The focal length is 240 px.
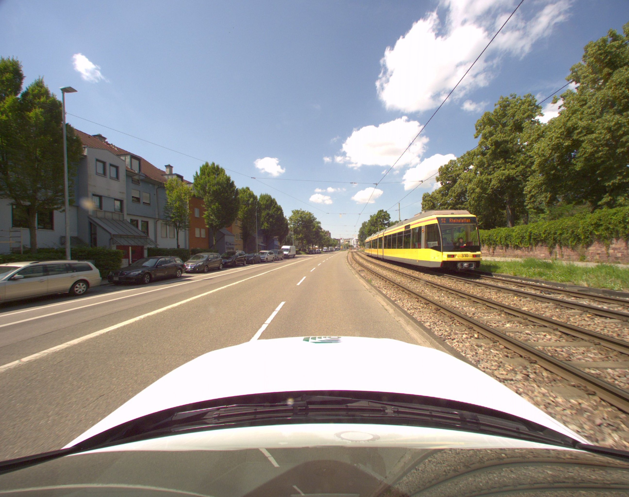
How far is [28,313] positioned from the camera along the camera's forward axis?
22.5 ft

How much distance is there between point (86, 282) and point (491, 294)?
51.7 feet

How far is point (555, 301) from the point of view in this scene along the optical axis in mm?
5963

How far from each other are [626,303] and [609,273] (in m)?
3.15

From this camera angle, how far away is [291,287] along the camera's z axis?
9.49 m

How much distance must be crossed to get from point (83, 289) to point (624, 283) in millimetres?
19354

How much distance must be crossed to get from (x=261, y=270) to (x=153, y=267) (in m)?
6.70

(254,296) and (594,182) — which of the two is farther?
(594,182)

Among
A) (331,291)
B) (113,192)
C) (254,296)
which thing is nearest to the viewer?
(254,296)

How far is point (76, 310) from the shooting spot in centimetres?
688

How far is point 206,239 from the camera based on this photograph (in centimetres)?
3403

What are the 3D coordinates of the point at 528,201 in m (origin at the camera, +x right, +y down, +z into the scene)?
(17.37, -3.69, 19.47)

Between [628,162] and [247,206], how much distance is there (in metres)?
39.8

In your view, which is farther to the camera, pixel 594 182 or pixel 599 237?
pixel 594 182

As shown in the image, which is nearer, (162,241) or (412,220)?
(412,220)

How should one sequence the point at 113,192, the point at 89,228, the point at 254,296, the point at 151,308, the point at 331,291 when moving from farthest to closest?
the point at 113,192
the point at 89,228
the point at 331,291
the point at 254,296
the point at 151,308

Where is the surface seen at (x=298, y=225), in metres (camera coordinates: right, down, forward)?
(-6.89, -7.20, 78.43)

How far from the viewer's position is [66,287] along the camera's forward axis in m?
9.40

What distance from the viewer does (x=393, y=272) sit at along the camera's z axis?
14.8 m

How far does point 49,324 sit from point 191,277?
10.9m

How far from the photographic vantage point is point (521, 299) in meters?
6.55

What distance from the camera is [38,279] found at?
855 cm

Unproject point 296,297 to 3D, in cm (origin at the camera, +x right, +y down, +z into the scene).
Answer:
(-69, 156, 741)
